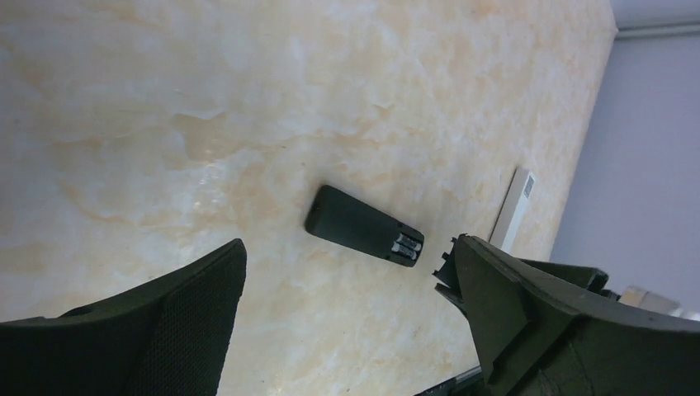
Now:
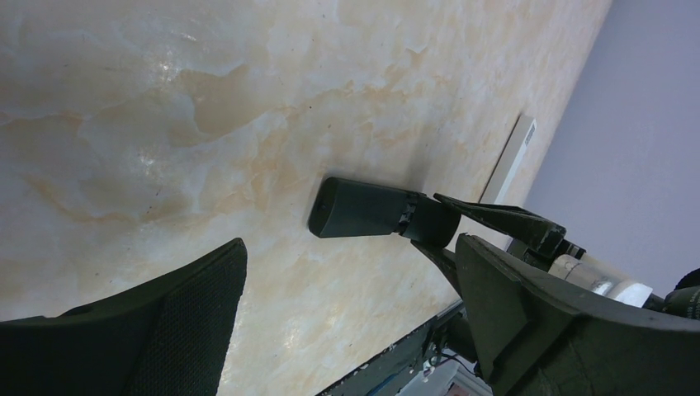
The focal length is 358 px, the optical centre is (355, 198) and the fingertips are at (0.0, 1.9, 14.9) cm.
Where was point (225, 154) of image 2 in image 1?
[210, 179]
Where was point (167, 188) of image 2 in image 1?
[161, 201]
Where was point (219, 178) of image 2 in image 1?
[205, 198]
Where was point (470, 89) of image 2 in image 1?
[449, 141]
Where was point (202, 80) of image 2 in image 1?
[191, 121]
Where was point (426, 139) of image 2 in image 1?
[406, 183]
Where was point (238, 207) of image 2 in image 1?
[222, 225]
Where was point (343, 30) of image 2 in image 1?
[309, 89]
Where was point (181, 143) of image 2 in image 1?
[173, 166]
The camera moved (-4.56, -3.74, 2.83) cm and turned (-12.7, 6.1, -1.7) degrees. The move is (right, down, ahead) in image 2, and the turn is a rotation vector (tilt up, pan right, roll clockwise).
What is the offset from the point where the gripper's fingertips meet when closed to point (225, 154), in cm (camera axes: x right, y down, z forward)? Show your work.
In image 1: (210, 179)
Lens distortion: small
Without the rotation = (210, 179) rotated by (12.7, -6.1, 1.7) degrees = (158, 88)
Disparity in x = 158 - 225 = -67 px
Pixels from centre = 158 - 355 = -197 px
Depth = (focal length * move right - pixels from centre * move ahead) / disparity = (358 * (-4.56) - (-197) * 2.83) / (-67) = (-1632.48 - (-557.51)) / (-67) = -1074.97 / (-67) = 16.0 cm
Right of the camera = (x - centre x) * depth / focal length = (225 - 355) * 16.0 / 358 = -5.8 cm
Down from the camera = (y - centre y) * depth / focal length = (154 - 198) * 16.0 / 358 = -2.0 cm
From the fingertips = (right, down, depth) - fingertips = (-5.8, -2.0, 16.0) - (0.0, 1.9, 14.9) = (-5.8, -3.9, 1.1) cm
Would the fingertips close on that exact spot? no
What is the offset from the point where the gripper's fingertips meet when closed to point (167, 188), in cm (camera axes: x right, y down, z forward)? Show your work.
In image 1: (161, 201)
Lens distortion: small
Without the rotation = (161, 201) rotated by (12.7, -6.1, 1.7) degrees = (104, 111)
Disparity in y = 111 - 188 = -77 px
Pixels from centre = 111 - 198 = -87 px
Depth = (focal length * move down - pixels from centre * move ahead) / disparity = (358 * (-3.74) - (-87) * 2.83) / (-77) = (-1338.92 - (-246.21)) / (-77) = -1092.71 / (-77) = 14.2 cm
Right of the camera = (x - centre x) * depth / focal length = (167 - 355) * 14.2 / 358 = -7.5 cm
Down from the camera = (y - centre y) * depth / focal length = (188 - 198) * 14.2 / 358 = -0.4 cm
From the fingertips = (right, down, depth) - fingertips = (-7.5, -0.4, 14.2) - (0.0, 1.9, 14.9) = (-7.5, -2.3, -0.7) cm
Would the fingertips close on that exact spot? no
